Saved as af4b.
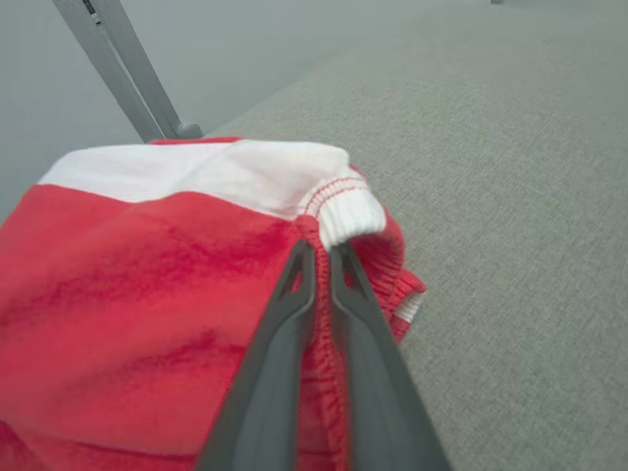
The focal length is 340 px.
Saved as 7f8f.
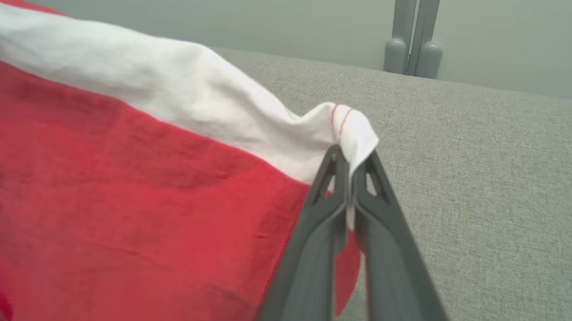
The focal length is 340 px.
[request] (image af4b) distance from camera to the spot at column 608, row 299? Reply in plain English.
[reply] Approximately 0.183m.
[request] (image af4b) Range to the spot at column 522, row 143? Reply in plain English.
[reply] Maybe 0.261m.
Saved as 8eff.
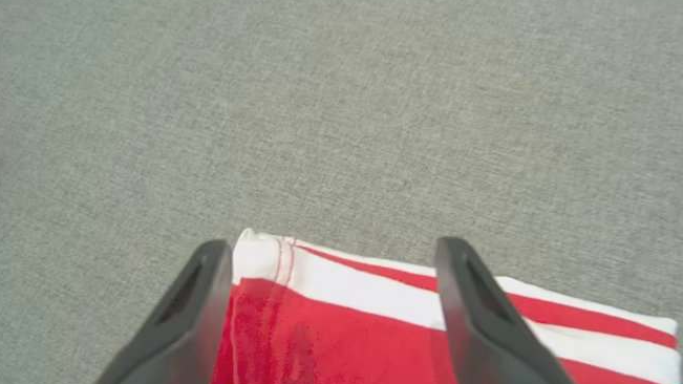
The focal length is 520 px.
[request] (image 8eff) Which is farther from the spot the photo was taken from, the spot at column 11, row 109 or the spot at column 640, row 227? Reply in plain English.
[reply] Probably the spot at column 11, row 109.
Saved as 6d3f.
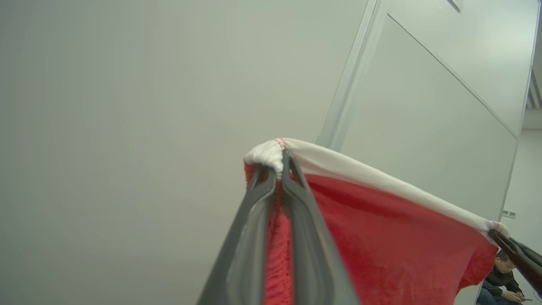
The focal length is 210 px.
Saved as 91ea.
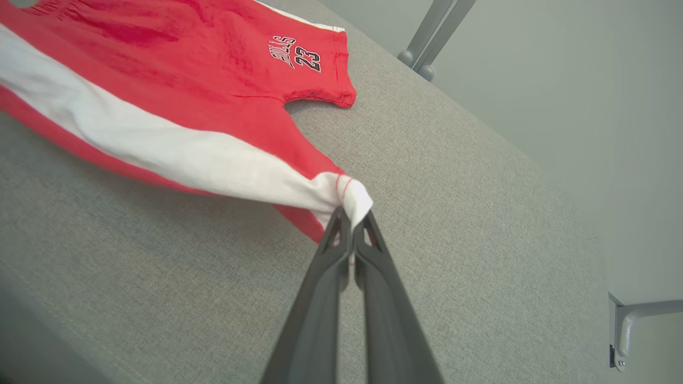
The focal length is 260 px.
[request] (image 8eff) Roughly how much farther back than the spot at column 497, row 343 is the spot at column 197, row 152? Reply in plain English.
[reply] My estimate is 0.184m.
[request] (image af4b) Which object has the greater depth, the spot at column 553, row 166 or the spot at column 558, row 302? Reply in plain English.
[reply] The spot at column 553, row 166 sits farther back.
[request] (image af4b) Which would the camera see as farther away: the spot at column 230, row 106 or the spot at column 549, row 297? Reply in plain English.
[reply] The spot at column 230, row 106, it's more distant.
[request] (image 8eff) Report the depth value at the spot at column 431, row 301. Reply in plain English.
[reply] Its depth is about 0.194m.
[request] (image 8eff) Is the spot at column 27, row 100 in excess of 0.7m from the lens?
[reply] no
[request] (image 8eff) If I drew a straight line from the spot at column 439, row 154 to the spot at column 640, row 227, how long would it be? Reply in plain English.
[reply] Looks like 0.089m.
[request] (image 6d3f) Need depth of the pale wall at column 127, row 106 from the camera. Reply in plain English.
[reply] It's about 0.341m away.
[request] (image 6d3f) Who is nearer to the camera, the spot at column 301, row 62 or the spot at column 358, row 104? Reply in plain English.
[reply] The closer one is the spot at column 301, row 62.
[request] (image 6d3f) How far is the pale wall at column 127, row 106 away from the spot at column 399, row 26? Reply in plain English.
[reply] 0.718m or so.
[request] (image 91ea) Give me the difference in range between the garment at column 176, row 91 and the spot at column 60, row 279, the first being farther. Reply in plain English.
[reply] Close to 0.047m.
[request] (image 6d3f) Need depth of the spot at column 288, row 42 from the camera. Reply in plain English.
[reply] I'd estimate 0.461m.
